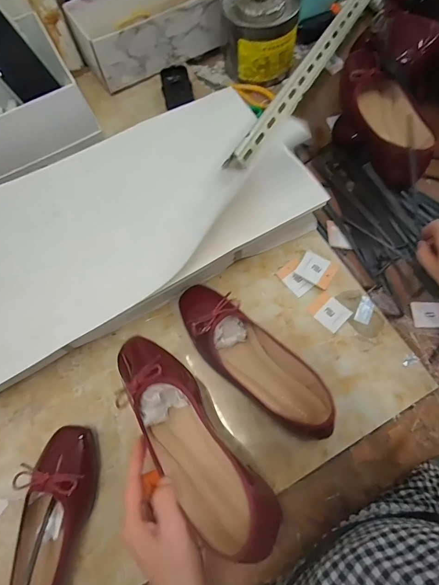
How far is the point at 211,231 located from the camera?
459mm

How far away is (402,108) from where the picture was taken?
50.3cm

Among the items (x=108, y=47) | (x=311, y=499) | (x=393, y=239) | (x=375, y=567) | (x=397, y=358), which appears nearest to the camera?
(x=375, y=567)

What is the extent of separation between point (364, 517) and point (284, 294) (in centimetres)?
28.7

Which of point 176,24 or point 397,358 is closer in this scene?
point 397,358

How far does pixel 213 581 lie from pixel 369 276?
0.438 meters

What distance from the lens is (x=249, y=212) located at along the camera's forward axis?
0.459 m

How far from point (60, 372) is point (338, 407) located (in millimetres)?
376

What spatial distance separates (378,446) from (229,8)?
0.720 metres

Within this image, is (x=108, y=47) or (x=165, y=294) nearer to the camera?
(x=165, y=294)

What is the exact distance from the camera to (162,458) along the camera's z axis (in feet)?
1.156

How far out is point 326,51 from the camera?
574 millimetres

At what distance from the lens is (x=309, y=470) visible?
0.393m

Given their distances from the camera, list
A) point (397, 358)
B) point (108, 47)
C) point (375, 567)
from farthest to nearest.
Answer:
point (108, 47)
point (397, 358)
point (375, 567)

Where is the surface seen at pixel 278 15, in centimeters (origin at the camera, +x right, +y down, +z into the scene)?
(9.9, -46.2, 56.4)

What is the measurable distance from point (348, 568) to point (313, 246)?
1.254ft

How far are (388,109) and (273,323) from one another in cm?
38.6

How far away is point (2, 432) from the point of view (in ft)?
1.430

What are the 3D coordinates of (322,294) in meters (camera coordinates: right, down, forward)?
(0.149, 0.003, 0.470)

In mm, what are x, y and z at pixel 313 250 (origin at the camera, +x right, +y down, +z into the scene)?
(143, -63, 498)

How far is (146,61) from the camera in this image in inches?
24.17

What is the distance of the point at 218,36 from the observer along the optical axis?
65.4 cm

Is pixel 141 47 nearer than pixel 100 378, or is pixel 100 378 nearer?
pixel 100 378
